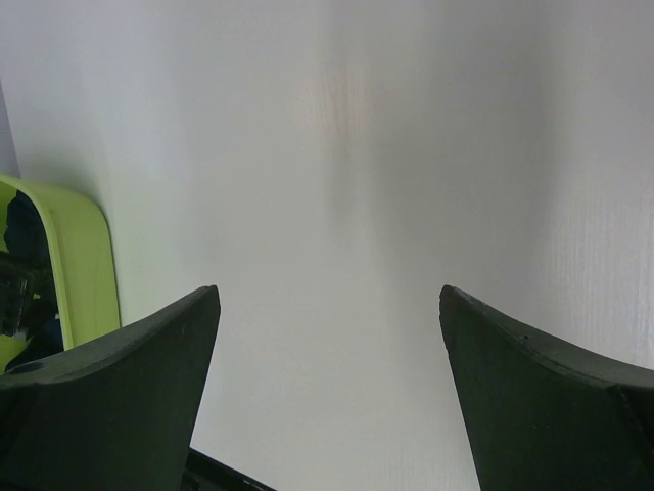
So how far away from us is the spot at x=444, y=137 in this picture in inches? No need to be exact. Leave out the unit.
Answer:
10
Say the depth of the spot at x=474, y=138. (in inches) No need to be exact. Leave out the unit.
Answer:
10
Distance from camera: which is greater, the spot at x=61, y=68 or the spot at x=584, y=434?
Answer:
spot at x=61, y=68
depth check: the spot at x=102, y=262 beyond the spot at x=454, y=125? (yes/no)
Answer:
Yes
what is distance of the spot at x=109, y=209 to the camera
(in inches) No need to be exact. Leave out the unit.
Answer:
20
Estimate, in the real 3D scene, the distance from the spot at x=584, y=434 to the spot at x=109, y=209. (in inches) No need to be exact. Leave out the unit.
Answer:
22
